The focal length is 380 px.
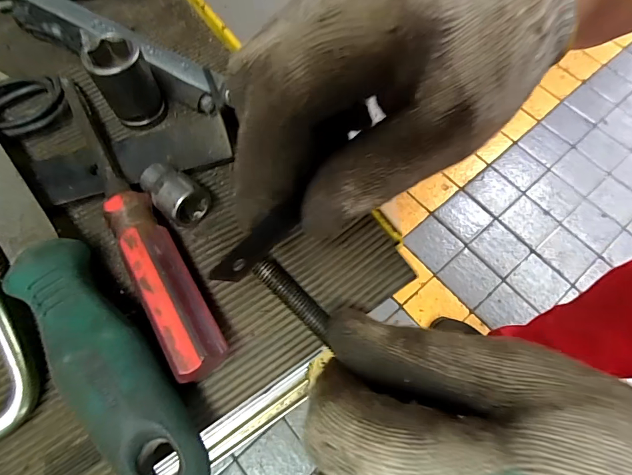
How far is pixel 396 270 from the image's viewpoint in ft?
0.532

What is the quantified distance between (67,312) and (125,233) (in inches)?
1.39

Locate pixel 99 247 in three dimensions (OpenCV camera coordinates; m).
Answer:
(-0.098, 0.004, 0.173)

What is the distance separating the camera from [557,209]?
4.224 feet

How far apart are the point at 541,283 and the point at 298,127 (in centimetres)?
129.5

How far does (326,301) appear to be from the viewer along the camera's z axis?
0.545 ft

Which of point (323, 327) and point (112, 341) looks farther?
point (323, 327)

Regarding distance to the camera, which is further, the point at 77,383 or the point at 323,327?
the point at 323,327

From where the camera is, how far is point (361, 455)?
0.106 meters

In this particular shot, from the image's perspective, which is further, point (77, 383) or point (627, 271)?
point (627, 271)

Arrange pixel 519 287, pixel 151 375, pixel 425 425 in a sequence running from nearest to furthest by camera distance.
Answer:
pixel 425 425
pixel 151 375
pixel 519 287

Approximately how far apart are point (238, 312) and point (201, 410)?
1.56 inches

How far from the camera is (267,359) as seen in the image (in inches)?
6.20

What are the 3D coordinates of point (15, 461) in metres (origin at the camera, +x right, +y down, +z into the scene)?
(-0.108, 0.081, 0.137)

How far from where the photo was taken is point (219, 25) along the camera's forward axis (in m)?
0.217

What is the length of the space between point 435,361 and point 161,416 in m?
0.093

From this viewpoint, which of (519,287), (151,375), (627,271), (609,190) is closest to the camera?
(151,375)

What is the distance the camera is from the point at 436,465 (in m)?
0.098

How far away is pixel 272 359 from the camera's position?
15.7 cm

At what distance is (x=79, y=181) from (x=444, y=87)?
0.165 meters

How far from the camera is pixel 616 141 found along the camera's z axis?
1.395 m

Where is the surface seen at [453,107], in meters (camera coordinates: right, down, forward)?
(0.049, -0.046, 0.136)
